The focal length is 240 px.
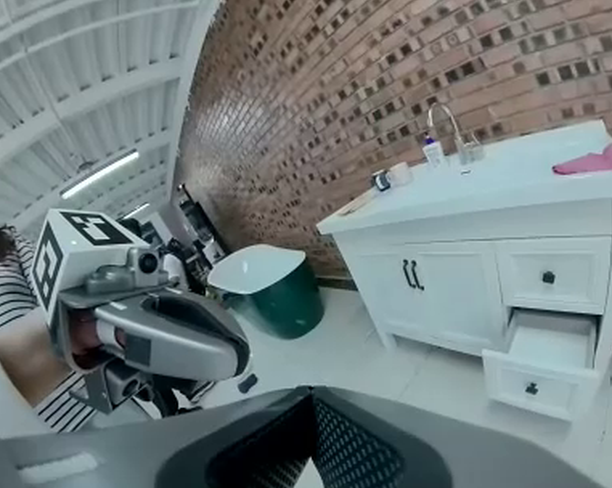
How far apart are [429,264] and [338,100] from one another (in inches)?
40.34

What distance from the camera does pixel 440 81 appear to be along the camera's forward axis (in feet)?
2.766

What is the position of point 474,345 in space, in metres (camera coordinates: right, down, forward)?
(0.649, 0.381, 0.759)

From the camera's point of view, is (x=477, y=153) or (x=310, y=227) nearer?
(x=477, y=153)

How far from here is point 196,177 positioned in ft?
11.561

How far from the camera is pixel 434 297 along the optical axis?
821mm

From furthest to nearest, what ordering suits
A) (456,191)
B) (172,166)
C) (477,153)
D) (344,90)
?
(172,166) > (344,90) > (477,153) > (456,191)

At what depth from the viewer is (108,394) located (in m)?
0.150

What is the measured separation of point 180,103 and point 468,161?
3.112 metres

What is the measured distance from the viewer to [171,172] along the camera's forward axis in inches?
172.07

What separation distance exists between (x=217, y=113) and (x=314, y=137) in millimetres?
1261

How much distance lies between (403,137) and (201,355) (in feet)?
4.142

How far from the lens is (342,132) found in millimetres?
1349

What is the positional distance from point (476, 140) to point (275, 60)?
50.80 inches

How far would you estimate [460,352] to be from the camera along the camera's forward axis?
0.974m

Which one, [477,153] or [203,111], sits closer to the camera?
[477,153]

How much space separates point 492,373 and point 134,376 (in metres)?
0.801

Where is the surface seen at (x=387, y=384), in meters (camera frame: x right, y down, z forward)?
(0.404, 0.691, 1.040)

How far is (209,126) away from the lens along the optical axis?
7.958 ft

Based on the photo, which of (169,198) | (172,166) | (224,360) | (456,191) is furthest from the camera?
(169,198)

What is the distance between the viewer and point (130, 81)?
193.1 cm

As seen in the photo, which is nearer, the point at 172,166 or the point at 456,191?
the point at 456,191

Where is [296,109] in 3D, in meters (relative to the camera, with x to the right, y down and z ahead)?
(-0.068, -0.875, 1.503)
